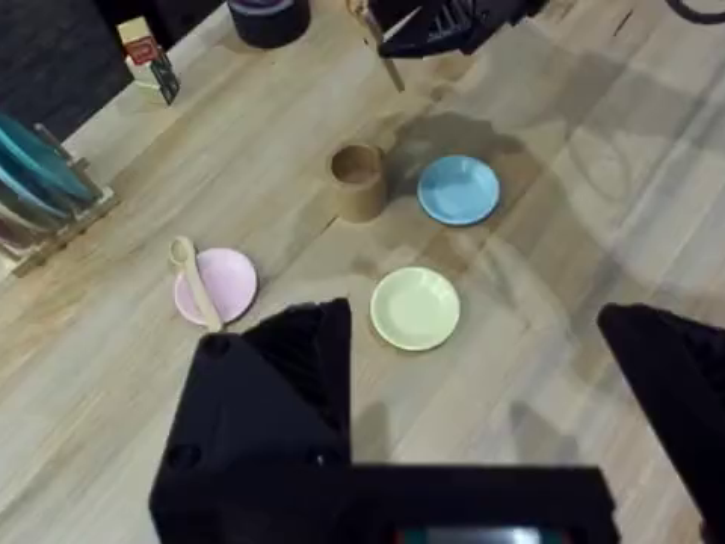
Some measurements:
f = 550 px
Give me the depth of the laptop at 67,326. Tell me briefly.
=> I don't see any laptop in this image.
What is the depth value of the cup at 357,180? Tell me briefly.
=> It's 53.8 centimetres away.
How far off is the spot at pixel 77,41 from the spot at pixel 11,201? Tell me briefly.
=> Roughly 173.5 centimetres.
